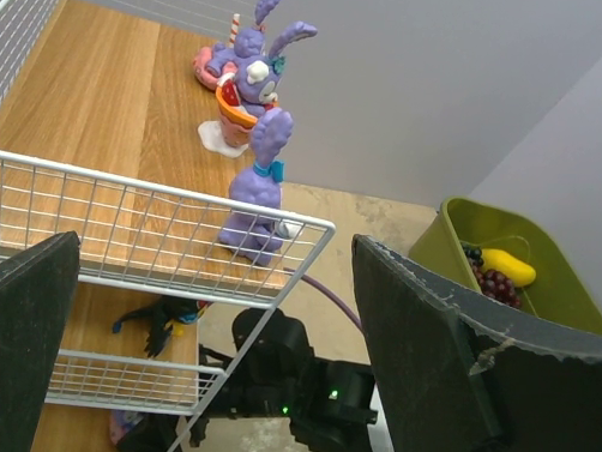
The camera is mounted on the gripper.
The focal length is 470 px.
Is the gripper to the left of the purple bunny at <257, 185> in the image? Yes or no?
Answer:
Yes.
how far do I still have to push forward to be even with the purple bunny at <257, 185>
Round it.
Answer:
3 inches.
